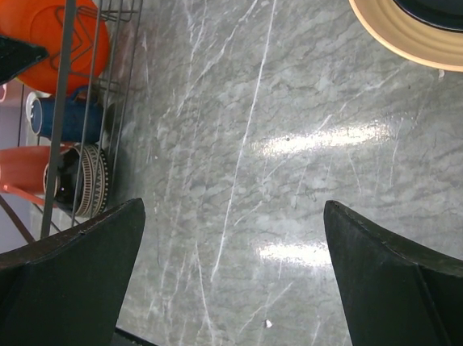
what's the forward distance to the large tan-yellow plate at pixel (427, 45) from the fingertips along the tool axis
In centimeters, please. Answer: 11.3 cm
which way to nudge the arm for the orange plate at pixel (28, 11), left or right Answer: Left
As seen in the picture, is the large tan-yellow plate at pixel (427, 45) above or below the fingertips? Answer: Above
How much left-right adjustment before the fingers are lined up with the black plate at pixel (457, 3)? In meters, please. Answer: Right: 0.137 m
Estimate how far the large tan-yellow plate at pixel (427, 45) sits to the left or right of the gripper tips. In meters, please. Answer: Right: 0.125 m
